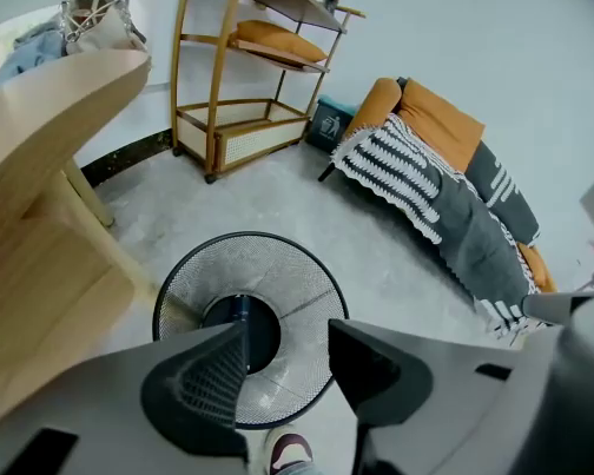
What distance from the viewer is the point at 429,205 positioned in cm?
60.1

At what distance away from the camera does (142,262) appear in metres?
0.377

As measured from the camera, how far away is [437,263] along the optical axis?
0.909m

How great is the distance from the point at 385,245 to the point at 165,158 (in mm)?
1045

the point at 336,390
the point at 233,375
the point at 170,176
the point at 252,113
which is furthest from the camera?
the point at 252,113

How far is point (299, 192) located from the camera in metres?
0.765

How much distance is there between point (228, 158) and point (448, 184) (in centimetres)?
83.4

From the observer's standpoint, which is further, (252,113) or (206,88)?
(252,113)

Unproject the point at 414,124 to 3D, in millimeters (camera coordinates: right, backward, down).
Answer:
(619, -753, -589)

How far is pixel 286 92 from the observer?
96.6cm

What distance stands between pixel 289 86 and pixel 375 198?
2.934 ft

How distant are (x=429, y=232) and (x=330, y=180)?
0.539m

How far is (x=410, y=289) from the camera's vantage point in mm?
698

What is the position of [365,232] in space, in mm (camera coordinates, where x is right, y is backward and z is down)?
(312, -783, -21)

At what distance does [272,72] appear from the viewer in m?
0.792

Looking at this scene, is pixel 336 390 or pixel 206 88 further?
pixel 206 88

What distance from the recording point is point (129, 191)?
45.7cm

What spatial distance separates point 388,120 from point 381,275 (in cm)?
61.0

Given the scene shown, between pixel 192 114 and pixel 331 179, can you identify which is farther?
pixel 331 179

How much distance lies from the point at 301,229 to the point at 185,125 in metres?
0.581

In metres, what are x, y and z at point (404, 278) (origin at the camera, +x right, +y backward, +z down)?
(0.478, -0.717, 0.181)

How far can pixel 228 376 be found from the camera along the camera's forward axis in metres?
0.068

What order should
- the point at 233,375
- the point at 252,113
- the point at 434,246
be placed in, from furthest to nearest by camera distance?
the point at 434,246
the point at 252,113
the point at 233,375
